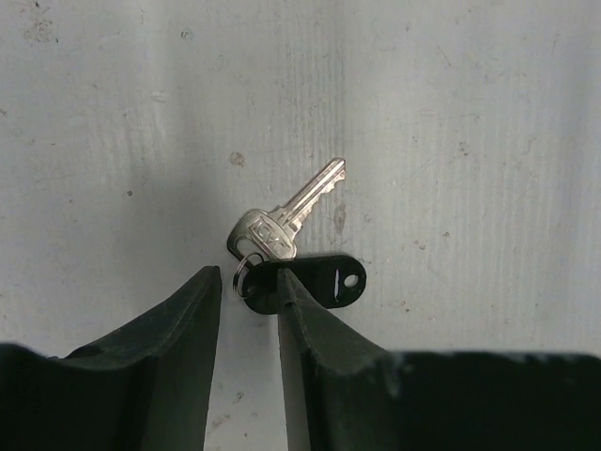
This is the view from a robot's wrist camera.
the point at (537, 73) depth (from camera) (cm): 16.2
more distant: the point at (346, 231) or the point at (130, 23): point at (346, 231)
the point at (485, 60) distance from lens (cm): 15.6
